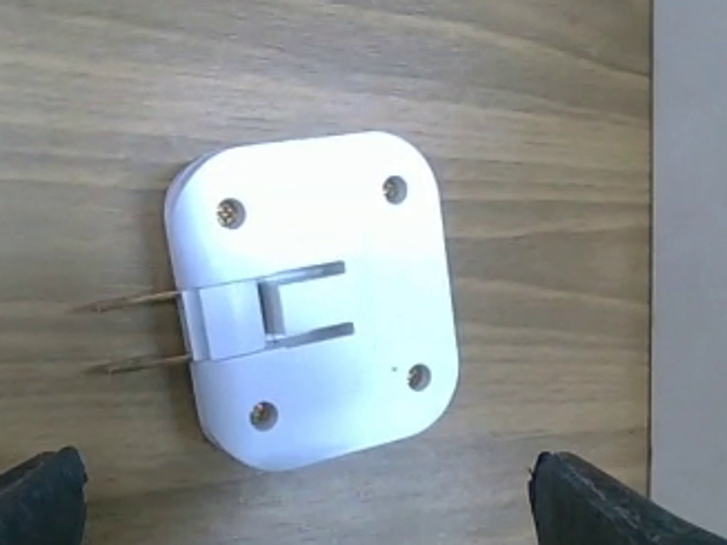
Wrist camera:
The distance from the camera to the white plug at pixel [303, 241] comes out to 0.17m.
The distance from the camera to the white power strip at pixel [719, 352] comes out to 0.21m.
The white plug at pixel [303, 241] has a width of 0.06m.
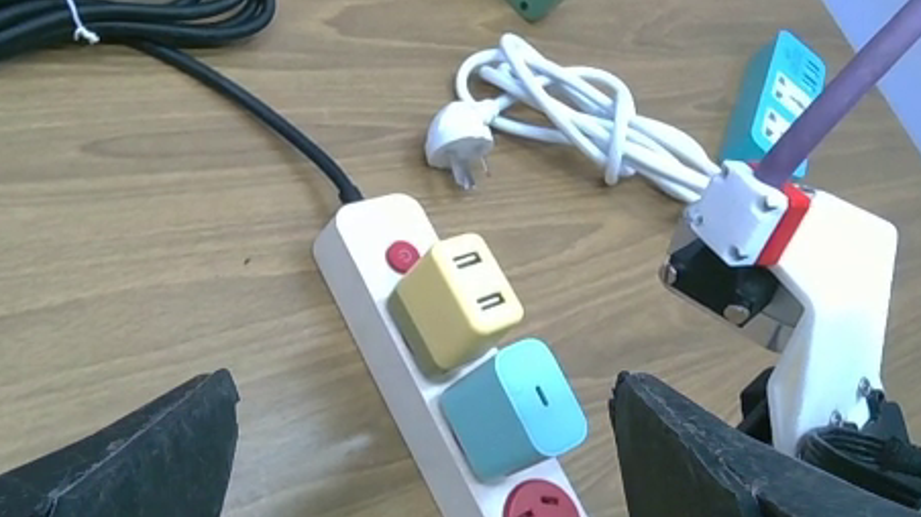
The distance from the camera to the plug at pixel [457, 147] comes out to 0.40m.
The plug at pixel [457, 147] has a width of 0.03m.
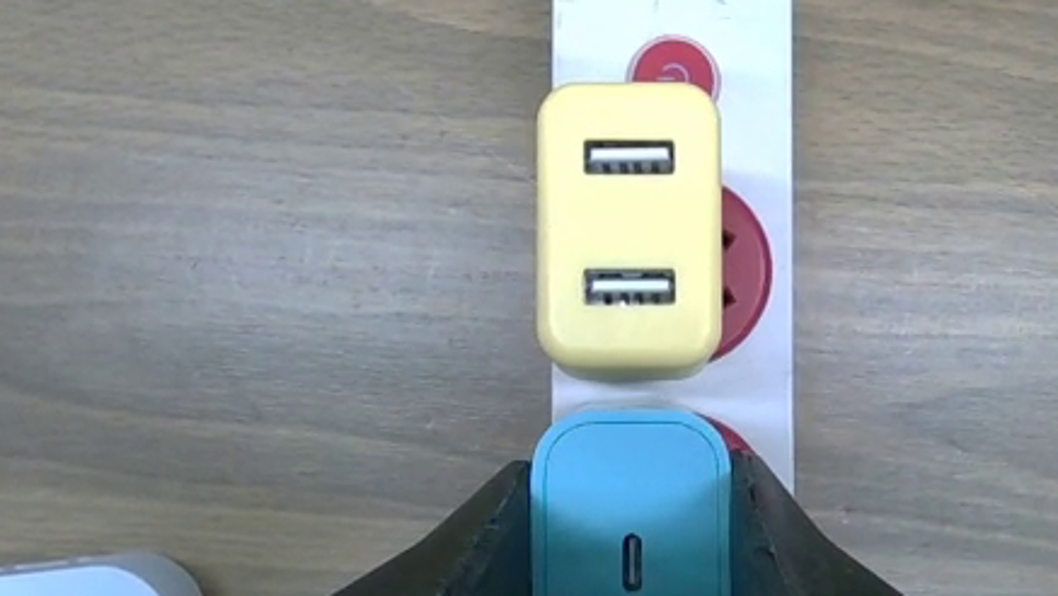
The distance from the camera to the yellow plug comes out to 0.13m.
